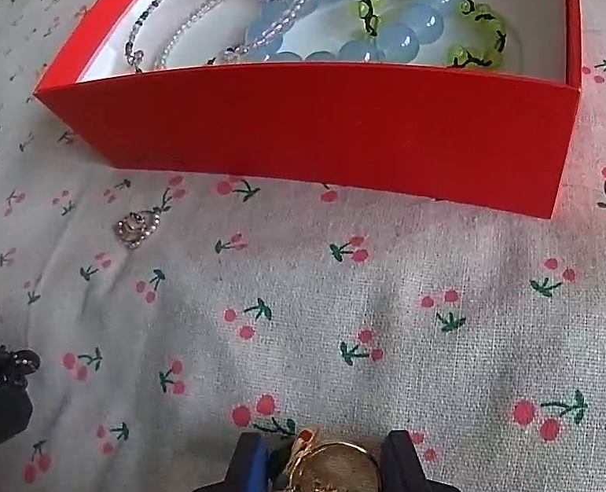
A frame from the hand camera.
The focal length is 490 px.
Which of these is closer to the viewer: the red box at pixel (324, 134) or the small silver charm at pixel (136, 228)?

The red box.

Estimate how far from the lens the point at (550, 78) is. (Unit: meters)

Approx. 0.108 meters.

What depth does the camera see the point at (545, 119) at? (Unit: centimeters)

Approx. 9.6 centimeters.

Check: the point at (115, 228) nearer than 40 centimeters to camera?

Yep.

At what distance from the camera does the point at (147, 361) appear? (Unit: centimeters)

Approx. 14.9 centimeters.

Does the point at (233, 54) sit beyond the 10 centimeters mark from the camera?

Yep.

